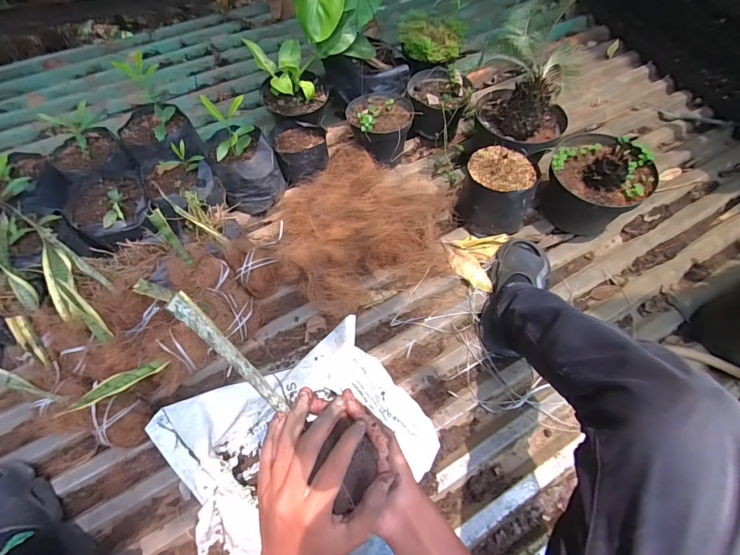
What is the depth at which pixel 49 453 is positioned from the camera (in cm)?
66.0

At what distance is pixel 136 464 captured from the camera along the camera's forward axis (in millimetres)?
666

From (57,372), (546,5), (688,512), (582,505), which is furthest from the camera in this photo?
(546,5)

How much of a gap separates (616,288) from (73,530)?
3.717 ft

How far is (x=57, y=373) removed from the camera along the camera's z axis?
2.125 ft

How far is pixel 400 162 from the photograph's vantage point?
1042mm

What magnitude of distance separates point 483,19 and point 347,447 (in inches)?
58.71

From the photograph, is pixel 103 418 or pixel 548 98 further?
pixel 548 98

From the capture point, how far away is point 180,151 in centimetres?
77.8

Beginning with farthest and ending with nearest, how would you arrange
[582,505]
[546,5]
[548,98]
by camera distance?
[546,5]
[548,98]
[582,505]

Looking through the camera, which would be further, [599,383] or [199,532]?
[199,532]

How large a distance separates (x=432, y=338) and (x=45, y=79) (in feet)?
4.634

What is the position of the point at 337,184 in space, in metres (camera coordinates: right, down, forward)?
(-0.079, -0.222, 0.888)

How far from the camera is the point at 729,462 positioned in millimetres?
288

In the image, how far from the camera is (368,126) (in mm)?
892

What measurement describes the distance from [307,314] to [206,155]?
0.434 metres

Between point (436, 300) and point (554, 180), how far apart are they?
37.9cm

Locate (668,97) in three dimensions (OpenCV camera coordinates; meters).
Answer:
(0.983, -0.594, 1.224)

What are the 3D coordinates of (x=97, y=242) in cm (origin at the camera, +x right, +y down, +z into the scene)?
(-56.3, -7.3, 77.0)

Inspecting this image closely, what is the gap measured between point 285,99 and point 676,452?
1000 mm

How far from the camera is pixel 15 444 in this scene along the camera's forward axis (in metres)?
0.668

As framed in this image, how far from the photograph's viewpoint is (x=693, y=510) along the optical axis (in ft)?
0.958

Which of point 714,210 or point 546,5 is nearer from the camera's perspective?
point 714,210
